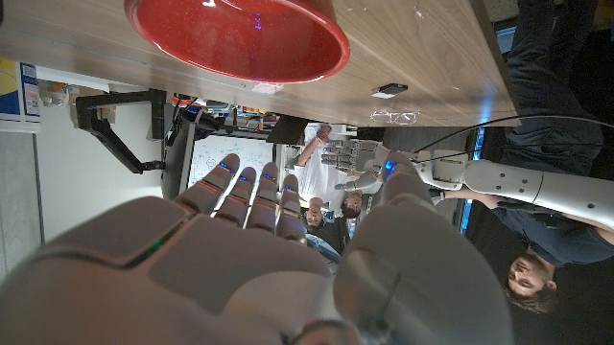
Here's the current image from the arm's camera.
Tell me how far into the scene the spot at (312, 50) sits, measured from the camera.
20.9 cm
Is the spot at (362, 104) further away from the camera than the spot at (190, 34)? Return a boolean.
true
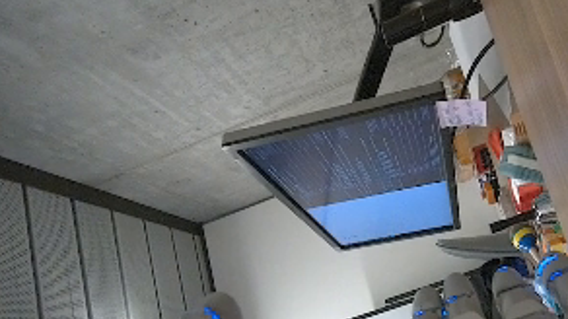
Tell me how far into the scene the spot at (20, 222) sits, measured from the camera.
183.9 cm
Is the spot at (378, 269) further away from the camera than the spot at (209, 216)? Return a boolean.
false
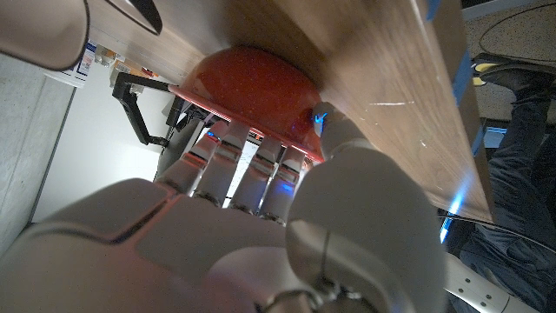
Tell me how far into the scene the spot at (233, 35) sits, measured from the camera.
15.1 cm
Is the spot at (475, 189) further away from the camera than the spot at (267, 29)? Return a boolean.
true
